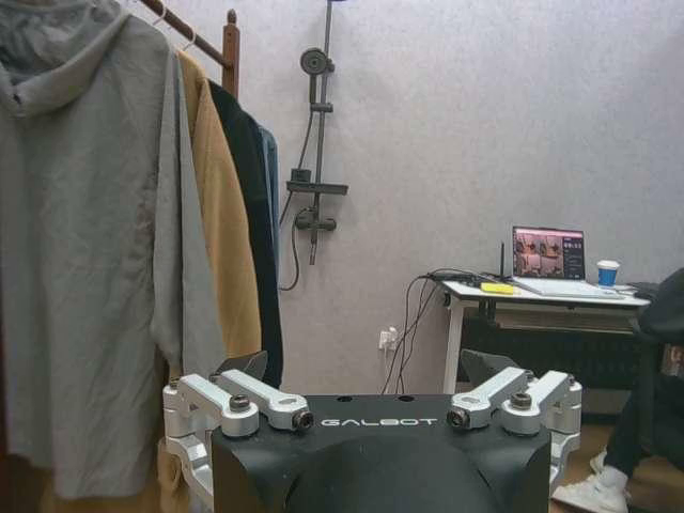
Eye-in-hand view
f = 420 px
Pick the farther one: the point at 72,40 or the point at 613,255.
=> The point at 613,255.
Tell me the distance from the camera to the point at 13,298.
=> About 54 centimeters.
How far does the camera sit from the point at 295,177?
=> About 188 centimeters.
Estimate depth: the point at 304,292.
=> About 206 centimeters.
